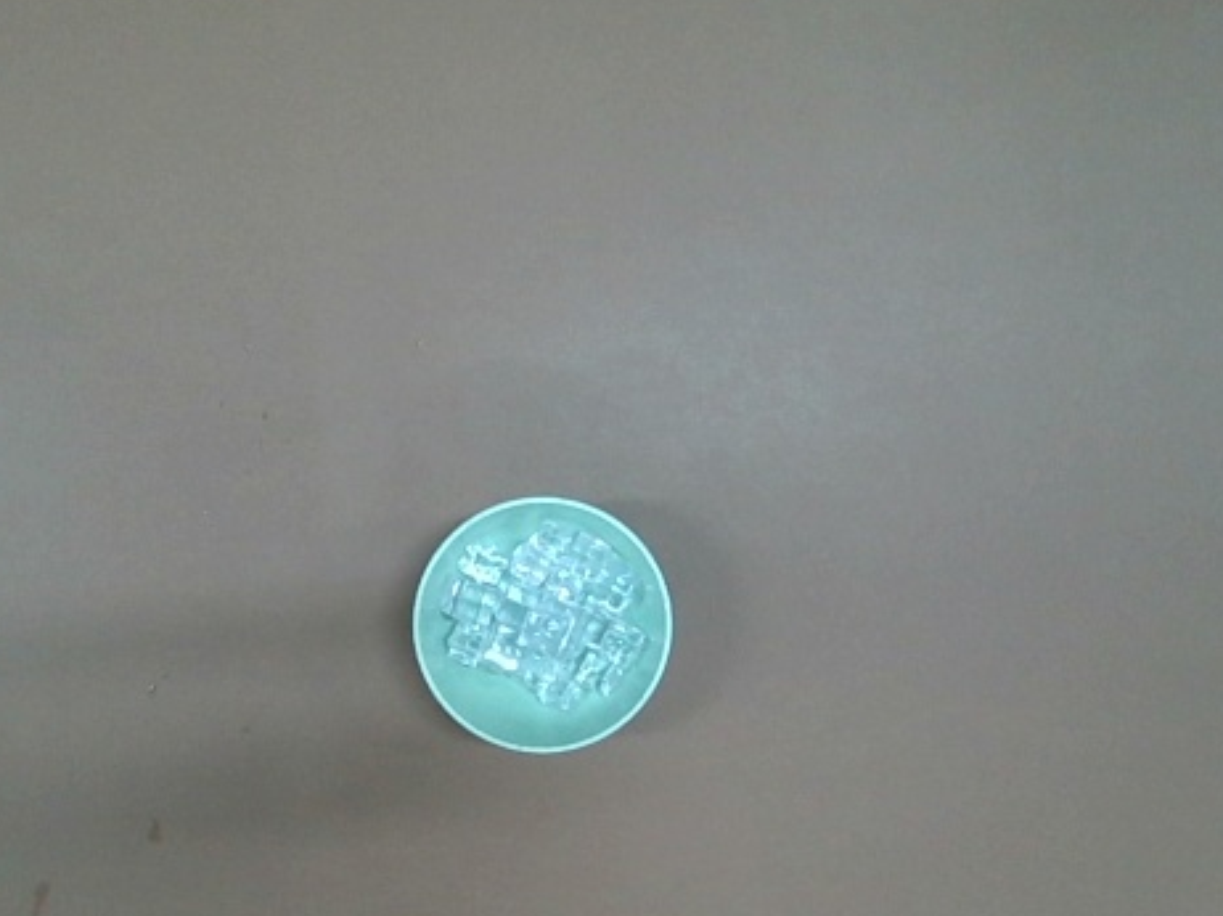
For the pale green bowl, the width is 13.5 centimeters.
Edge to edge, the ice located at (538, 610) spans 10.9 centimeters.
